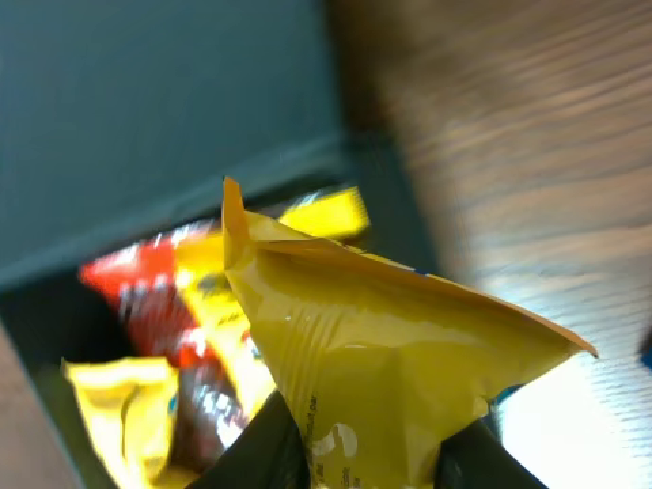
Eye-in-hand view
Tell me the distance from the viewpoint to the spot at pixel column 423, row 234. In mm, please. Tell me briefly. Depth: 221 mm.
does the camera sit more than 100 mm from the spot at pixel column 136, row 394 Yes.
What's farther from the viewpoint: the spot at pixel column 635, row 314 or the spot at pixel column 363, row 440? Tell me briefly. The spot at pixel column 635, row 314 is further.
